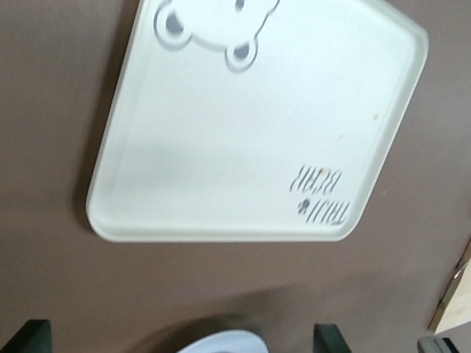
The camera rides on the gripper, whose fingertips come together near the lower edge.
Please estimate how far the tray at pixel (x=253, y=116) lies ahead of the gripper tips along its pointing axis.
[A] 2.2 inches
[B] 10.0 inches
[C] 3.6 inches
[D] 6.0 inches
[B] 10.0 inches
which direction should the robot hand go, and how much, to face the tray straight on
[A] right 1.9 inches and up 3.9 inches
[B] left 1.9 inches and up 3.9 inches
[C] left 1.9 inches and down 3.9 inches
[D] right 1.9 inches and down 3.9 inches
[A] right 1.9 inches and up 3.9 inches
